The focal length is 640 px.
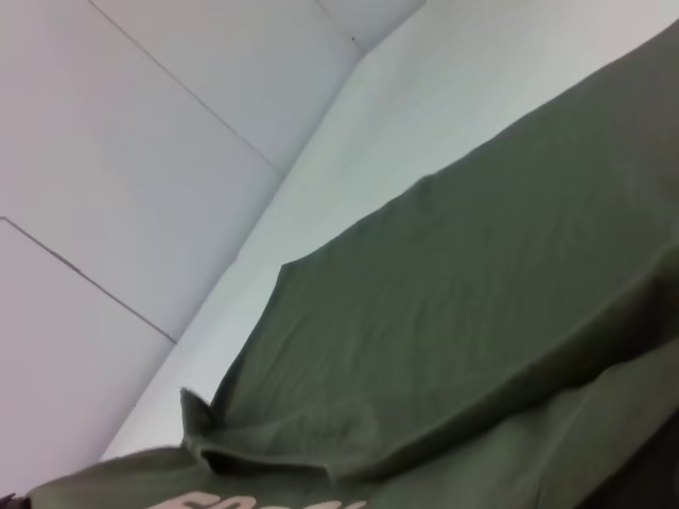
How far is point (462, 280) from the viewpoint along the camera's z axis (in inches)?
18.09

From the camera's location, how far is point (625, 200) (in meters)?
0.38

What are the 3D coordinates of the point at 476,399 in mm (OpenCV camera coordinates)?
(71, 77, 349)

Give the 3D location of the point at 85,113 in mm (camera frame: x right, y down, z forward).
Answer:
(-414, -229, 1035)

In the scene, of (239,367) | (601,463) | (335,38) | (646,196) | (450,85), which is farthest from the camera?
(335,38)

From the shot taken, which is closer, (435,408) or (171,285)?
(435,408)

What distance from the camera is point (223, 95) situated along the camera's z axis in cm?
120.6

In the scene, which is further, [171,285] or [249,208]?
[249,208]

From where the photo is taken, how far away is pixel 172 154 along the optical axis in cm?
111.5

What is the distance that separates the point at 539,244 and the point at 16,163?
2.701 feet

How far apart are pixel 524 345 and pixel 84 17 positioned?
0.99 metres

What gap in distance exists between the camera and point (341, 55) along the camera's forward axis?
1.41 m

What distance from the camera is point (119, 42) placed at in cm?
109.8

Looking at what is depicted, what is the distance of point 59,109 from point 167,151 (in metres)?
0.18

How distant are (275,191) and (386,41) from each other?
0.39 m

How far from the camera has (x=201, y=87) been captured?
1180 mm

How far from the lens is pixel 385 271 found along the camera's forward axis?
1.846 feet

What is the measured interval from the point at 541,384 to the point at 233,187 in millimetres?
926

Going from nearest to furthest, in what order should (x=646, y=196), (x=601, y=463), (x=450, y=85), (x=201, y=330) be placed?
(x=601, y=463)
(x=646, y=196)
(x=450, y=85)
(x=201, y=330)

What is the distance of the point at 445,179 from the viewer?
23.54 inches

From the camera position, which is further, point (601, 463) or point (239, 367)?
point (239, 367)

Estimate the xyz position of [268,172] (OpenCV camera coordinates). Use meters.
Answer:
(-0.147, -0.164, 1.236)

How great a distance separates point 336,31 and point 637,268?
1194mm
